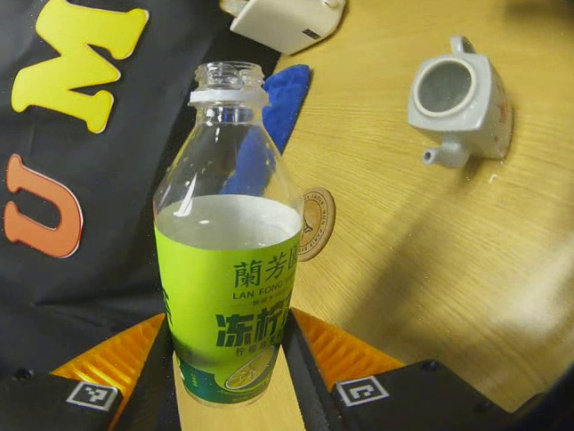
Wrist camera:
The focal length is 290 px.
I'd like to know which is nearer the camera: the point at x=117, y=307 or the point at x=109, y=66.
the point at x=109, y=66
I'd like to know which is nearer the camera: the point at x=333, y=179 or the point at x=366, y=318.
the point at x=366, y=318
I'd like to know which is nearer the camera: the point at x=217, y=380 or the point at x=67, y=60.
the point at x=217, y=380
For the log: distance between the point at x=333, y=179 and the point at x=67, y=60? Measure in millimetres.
approx. 588 mm
